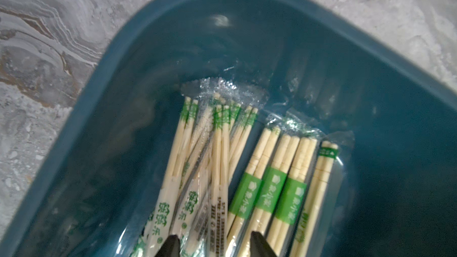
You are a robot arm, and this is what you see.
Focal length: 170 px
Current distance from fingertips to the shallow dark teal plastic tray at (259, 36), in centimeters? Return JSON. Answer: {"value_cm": 9.7}
